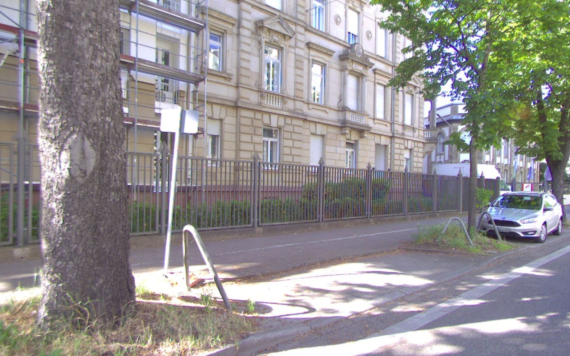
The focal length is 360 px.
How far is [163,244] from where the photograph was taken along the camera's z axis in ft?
25.9

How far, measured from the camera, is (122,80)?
340 cm

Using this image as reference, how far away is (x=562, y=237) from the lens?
37.5 ft

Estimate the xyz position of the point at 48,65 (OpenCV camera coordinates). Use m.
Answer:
(-1.91, -0.88, 2.99)

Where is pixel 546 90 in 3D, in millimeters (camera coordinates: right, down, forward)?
(11732, -3776, 15938)

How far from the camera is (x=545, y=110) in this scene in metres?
15.6

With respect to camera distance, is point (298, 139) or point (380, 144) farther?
point (380, 144)

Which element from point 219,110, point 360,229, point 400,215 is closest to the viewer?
point 360,229

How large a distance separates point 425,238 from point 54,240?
827 cm

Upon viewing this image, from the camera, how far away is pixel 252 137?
16.7m

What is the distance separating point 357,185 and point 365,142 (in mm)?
8476

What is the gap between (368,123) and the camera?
72.0 feet

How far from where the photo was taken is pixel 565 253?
870 centimetres

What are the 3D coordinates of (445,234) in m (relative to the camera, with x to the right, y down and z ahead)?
(4.22, 1.43, 9.33)

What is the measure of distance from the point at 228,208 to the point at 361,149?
14.2 m

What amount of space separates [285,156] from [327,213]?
6562 mm

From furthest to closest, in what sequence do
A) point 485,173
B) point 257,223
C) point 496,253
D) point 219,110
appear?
point 485,173 > point 219,110 > point 257,223 > point 496,253

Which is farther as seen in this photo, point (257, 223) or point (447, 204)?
point (447, 204)

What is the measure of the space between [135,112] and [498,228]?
40.0ft

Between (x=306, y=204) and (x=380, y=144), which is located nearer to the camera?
(x=306, y=204)

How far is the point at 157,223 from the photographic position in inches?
317

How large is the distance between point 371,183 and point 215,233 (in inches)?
260

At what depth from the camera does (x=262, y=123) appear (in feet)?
55.8
